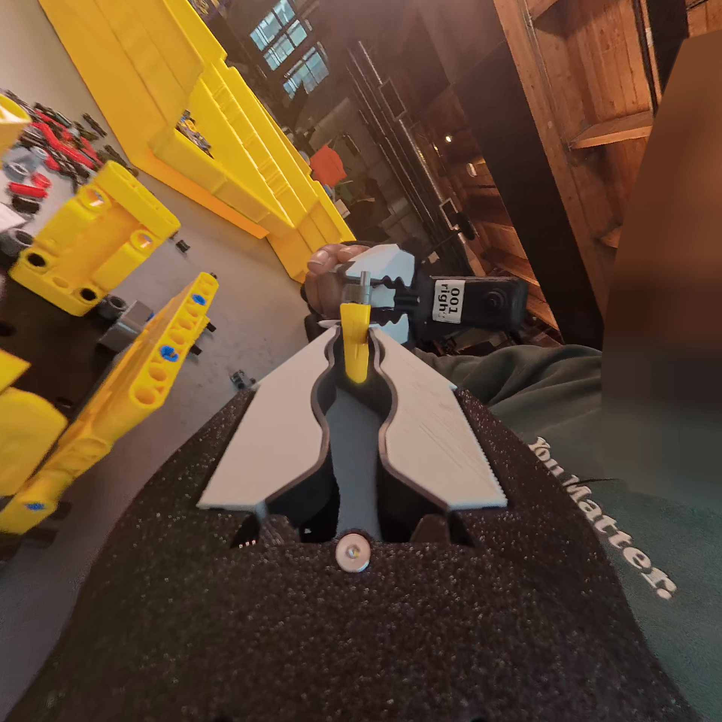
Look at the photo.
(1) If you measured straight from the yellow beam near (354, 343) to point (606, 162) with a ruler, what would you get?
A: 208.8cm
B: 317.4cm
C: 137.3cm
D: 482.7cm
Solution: D
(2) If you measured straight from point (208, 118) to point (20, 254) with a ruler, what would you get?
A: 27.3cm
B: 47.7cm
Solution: B
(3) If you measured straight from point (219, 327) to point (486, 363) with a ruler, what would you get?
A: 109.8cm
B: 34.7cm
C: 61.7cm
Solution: B
